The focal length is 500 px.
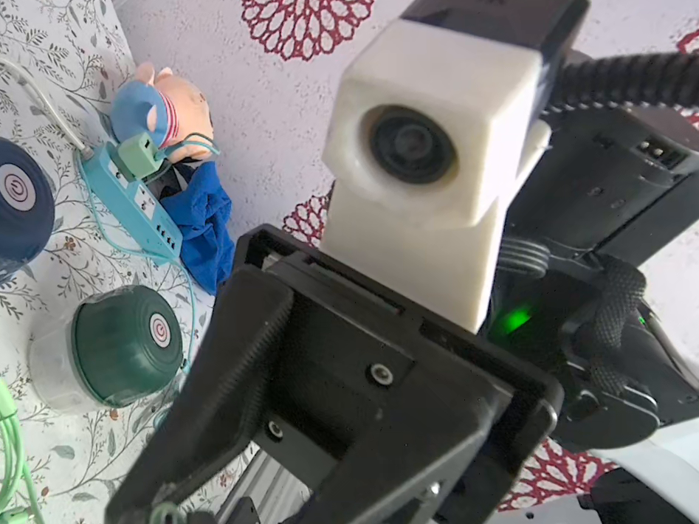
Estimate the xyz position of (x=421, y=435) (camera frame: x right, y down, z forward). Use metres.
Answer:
(0.016, 0.042, 0.140)

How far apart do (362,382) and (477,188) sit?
0.068m

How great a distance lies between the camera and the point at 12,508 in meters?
0.296

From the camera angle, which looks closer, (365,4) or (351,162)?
(351,162)

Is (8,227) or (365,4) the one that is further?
(365,4)

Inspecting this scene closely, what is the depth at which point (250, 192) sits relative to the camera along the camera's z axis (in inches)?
31.24

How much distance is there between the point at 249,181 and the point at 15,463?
563mm

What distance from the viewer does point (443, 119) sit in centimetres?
10.7

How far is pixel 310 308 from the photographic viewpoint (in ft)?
0.522

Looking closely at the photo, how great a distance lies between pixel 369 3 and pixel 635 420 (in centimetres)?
64.2

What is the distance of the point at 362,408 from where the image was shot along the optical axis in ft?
0.525

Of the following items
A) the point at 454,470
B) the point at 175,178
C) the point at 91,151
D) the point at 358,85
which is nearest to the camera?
the point at 358,85

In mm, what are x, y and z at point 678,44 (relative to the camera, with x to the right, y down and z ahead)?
(348, -231, 714)

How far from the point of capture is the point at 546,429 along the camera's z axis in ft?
0.537

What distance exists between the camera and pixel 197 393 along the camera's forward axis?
0.136 m

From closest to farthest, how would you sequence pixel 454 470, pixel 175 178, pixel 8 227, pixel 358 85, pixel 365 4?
pixel 358 85
pixel 454 470
pixel 8 227
pixel 175 178
pixel 365 4

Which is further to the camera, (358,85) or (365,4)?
(365,4)

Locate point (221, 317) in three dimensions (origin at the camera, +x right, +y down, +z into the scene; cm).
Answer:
(-3.9, 1.6, 15.0)

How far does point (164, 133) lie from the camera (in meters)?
0.589

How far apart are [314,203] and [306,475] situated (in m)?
0.633

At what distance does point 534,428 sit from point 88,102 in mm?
570

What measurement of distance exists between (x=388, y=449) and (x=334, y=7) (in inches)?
28.49

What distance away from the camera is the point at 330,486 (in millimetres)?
131
